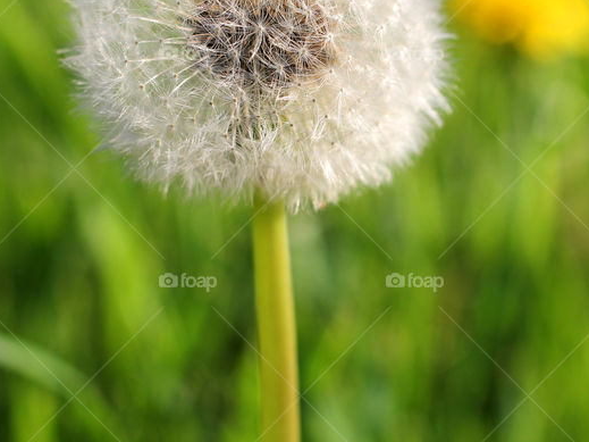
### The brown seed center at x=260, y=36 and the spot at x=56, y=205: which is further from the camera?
spot at x=56, y=205

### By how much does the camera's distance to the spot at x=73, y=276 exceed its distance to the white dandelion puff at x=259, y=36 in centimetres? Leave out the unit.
8.1

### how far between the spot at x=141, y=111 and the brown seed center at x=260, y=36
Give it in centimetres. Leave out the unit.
1.6

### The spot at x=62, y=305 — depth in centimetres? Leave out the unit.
24.1

